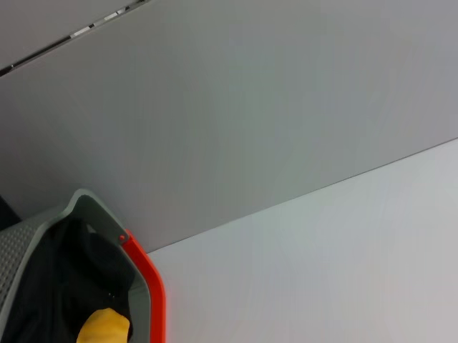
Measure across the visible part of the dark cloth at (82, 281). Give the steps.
Physical size ≈ 13.6 cm
Edge pixels: (21, 281), (132, 281)
Apparent size = 132 - 21 = 111 px
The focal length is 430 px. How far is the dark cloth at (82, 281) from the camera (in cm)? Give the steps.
Depth = focal length × physical size / apparent size = 430 × 13.6 / 111 = 52.7 cm
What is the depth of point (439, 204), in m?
0.627
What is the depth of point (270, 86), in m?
0.647
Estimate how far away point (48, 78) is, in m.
0.634
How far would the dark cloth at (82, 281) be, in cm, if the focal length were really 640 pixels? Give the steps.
Depth = focal length × physical size / apparent size = 640 × 13.6 / 111 = 78.4 cm
